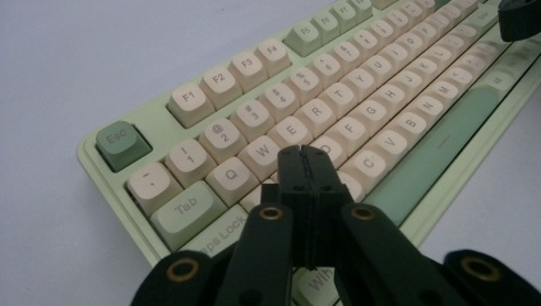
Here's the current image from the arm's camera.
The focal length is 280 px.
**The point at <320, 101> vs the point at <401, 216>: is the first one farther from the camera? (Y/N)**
Y.

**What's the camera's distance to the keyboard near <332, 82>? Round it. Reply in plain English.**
Depth: 6 in.

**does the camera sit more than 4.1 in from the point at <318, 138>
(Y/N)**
Y.

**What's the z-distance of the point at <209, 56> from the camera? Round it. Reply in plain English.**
8 in from the camera.

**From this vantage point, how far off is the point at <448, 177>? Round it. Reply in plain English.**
It's 5 in away.

